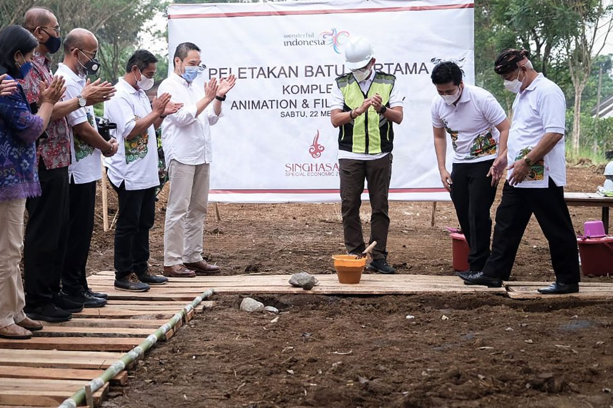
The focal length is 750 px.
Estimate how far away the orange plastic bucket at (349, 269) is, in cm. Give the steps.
Edge pixels: (332, 262), (366, 262)
Real span ≈ 24.0 cm
Span in pixels = 366 − 332 = 34 px
Depth = focal length × real span ÷ span in pixels = 750 × 24.0 ÷ 34 = 529.4 cm
